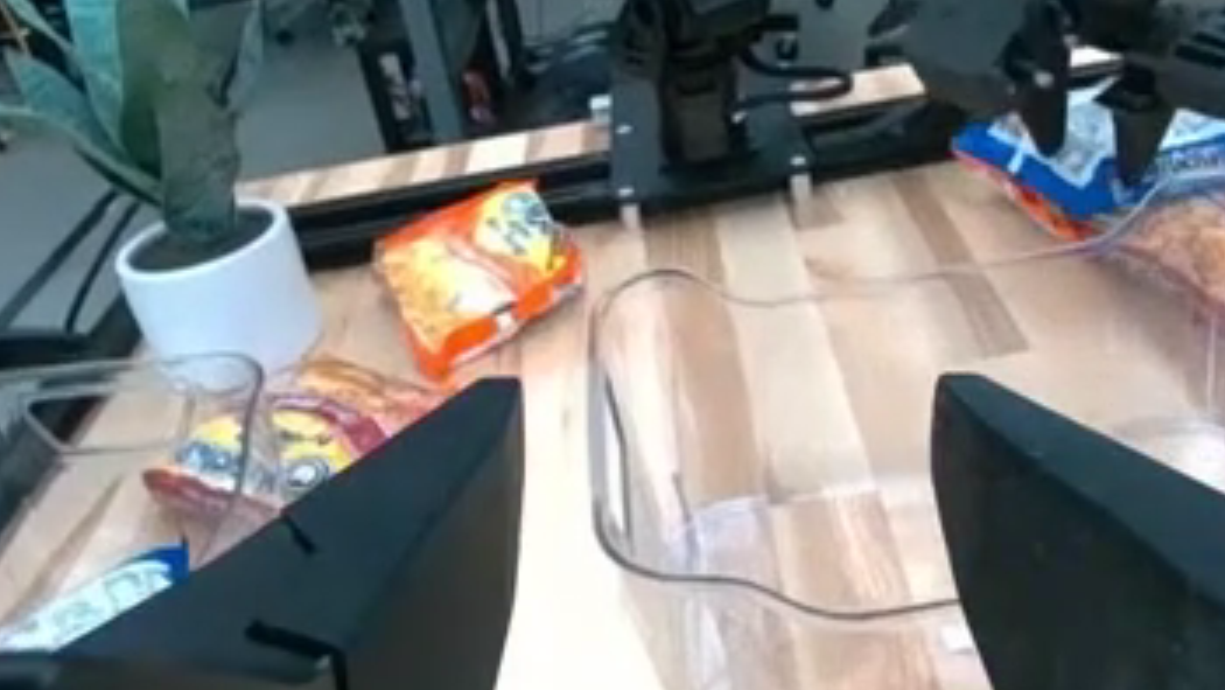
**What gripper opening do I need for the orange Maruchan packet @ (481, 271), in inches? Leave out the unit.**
4.3

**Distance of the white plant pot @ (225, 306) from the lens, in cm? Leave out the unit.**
62.5

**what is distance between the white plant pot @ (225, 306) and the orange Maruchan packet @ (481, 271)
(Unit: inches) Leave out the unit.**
5.6

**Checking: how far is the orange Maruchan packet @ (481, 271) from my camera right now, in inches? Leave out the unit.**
25.6

